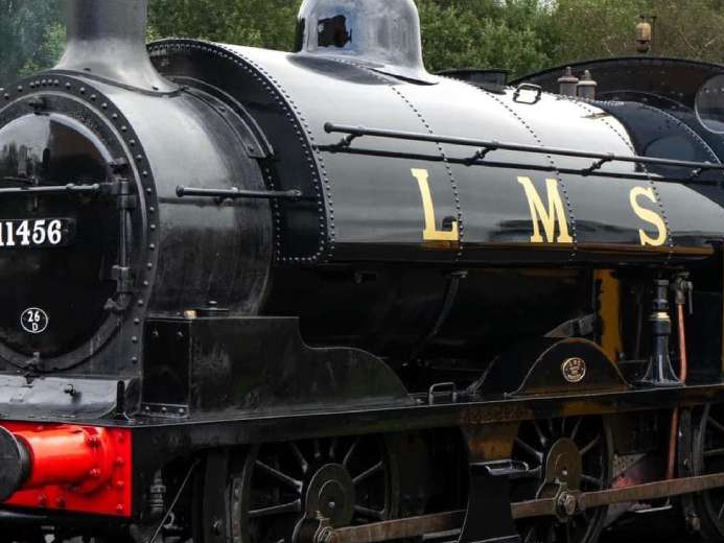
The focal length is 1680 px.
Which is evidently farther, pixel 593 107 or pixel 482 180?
pixel 593 107

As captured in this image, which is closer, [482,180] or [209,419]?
[209,419]

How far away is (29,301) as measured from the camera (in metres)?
7.25

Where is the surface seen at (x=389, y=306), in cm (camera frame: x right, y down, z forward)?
(13, 16, 793)

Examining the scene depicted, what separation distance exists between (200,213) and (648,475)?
3.91 metres

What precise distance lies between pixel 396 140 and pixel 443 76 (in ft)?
6.56

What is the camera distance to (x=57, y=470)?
6.37m

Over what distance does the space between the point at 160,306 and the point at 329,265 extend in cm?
85

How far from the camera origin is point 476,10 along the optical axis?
4838 centimetres

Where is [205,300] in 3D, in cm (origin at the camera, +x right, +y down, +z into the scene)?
(-67, 12, 715)

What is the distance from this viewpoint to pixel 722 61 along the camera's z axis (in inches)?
1434

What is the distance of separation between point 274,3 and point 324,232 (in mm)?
40993

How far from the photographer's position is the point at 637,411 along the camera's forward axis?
9592 millimetres

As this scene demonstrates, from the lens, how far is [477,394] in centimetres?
852

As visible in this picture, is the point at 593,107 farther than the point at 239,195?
Yes

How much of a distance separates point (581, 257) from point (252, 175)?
6.96ft

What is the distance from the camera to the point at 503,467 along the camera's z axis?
823 centimetres

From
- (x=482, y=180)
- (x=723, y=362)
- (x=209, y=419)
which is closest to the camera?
(x=209, y=419)

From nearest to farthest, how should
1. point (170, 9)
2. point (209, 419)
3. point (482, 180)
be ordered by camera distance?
point (209, 419)
point (482, 180)
point (170, 9)

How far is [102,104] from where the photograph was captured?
278 inches

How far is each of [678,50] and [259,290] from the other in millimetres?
30122

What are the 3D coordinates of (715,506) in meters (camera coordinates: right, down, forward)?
(2.14, 1.43, 10.27)

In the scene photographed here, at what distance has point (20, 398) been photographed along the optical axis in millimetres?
7215
